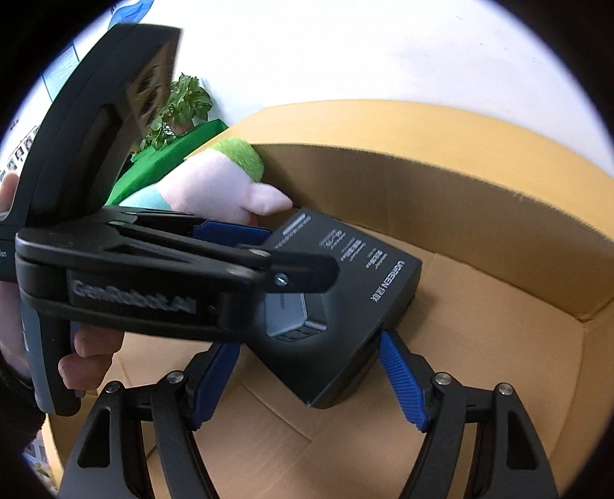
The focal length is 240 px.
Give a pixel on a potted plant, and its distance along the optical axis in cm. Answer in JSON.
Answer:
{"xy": [180, 107], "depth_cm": 77.7}

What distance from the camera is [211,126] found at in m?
0.97

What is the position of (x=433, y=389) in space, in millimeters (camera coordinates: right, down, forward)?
(46, 45, 70)

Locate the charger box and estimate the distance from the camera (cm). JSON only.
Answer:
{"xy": [345, 291], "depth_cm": 13.0}

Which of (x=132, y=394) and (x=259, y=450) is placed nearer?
(x=132, y=394)

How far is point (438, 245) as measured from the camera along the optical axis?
7.24 inches

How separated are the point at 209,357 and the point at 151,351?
0.529 ft

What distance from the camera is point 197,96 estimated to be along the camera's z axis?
81.0 centimetres

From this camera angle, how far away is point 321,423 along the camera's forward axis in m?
0.12

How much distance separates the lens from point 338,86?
578 millimetres

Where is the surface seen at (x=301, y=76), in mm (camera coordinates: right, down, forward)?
(-27, -633, 604)

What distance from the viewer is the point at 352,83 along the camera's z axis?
545 millimetres

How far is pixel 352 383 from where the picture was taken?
132 millimetres

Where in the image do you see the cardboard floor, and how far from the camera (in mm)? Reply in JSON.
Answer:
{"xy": [479, 345], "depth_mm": 122}

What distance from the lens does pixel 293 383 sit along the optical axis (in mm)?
105

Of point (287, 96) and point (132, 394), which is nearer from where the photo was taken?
point (132, 394)

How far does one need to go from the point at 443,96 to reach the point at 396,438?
0.70 meters

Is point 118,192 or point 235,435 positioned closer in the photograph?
point 235,435

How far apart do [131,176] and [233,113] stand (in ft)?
1.97

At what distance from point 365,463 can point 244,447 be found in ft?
0.26
